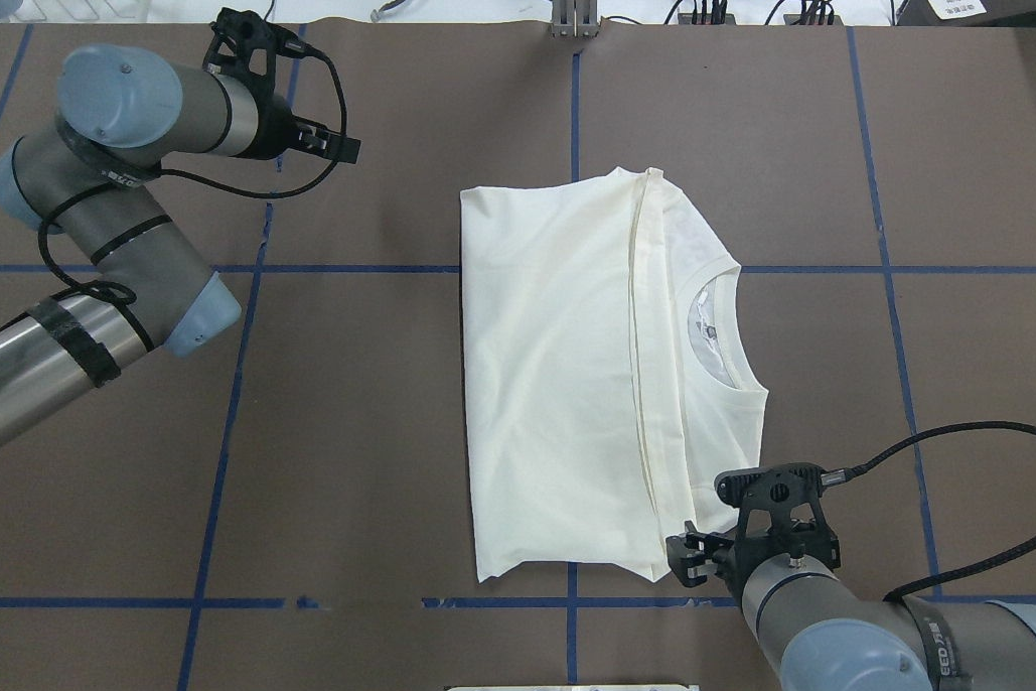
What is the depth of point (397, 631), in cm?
74.2
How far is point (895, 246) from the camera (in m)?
0.91
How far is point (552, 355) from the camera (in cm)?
84.6
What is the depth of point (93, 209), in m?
0.59
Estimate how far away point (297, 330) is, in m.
0.86
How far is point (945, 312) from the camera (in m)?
0.89
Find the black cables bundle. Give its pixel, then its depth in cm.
(815, 9), 112.4 cm
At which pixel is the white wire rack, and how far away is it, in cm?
(35, 6), 115.8 cm
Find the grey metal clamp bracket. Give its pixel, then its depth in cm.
(574, 14), 99.1 cm
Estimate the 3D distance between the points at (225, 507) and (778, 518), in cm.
61.0
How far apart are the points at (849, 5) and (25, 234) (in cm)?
128.2
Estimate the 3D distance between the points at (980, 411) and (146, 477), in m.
0.97
